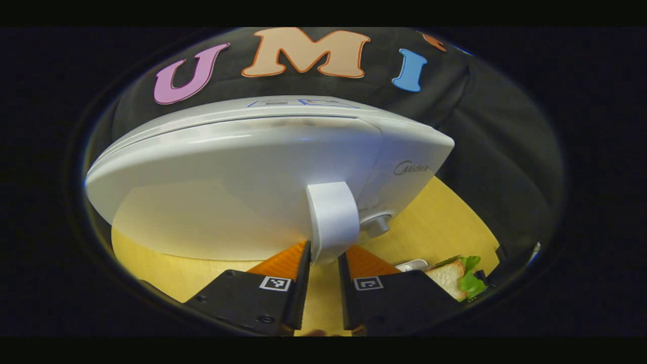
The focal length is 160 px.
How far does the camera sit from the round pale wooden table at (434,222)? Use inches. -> 12.8 in
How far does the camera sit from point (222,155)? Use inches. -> 2.6 in
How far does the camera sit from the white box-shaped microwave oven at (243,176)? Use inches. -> 3.1 in
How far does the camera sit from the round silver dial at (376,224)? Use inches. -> 5.8 in
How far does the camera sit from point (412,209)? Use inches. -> 14.0 in
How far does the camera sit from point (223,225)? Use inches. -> 4.3 in
